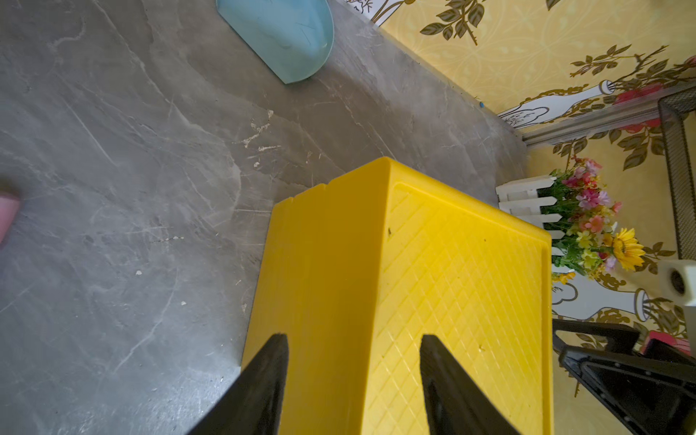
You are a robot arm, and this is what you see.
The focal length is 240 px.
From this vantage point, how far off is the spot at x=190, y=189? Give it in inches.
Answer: 10.3 in
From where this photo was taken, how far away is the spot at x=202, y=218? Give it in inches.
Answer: 10.5 in
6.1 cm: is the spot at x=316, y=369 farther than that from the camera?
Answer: yes
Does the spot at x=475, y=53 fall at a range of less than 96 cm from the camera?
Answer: yes
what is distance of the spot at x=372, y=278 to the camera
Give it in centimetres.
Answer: 13.1 cm
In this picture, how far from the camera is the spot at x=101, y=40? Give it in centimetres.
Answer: 23.4 cm
